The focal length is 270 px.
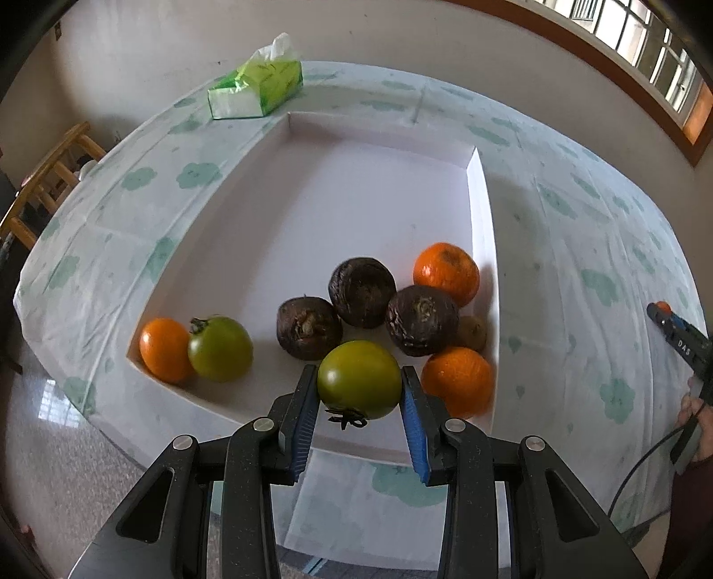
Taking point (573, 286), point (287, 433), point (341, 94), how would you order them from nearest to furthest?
point (287, 433)
point (573, 286)
point (341, 94)

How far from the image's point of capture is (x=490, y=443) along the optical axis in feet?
0.210

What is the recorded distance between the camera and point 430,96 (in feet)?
1.192

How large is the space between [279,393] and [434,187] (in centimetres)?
21.6

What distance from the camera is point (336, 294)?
0.472 ft

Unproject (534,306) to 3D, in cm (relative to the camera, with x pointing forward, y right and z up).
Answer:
(18.7, 14.1, -0.4)

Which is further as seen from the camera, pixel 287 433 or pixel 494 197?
pixel 494 197

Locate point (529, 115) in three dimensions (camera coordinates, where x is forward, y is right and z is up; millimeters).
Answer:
(532, 488, 532)

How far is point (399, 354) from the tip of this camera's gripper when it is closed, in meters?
0.039

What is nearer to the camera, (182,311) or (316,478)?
(316,478)

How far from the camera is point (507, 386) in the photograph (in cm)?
15.7

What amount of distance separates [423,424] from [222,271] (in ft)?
0.542

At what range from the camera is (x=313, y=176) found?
0.227 meters

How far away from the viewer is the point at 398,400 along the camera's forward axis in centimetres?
10.8

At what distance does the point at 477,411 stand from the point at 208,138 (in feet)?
1.289

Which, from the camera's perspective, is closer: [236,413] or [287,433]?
[287,433]

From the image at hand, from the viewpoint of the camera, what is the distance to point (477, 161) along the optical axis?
0.740 ft

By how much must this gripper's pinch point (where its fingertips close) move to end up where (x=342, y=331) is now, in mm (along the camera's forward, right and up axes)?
(19, -9, 19)

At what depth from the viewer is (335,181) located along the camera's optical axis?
0.741 ft

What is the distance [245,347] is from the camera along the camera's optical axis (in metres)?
0.133

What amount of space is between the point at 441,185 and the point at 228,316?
0.709 ft

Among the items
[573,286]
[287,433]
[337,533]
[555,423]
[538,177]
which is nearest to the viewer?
[287,433]

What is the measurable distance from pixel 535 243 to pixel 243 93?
388mm

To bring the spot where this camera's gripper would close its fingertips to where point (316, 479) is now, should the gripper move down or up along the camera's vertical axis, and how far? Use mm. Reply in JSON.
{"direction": "down", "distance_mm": 63}

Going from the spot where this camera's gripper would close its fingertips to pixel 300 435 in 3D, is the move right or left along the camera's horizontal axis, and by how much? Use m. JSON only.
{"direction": "left", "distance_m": 0.018}

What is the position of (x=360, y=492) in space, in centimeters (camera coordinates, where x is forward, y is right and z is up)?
(12.5, 0.1, -10.5)

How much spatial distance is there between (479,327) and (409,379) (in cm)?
6.8
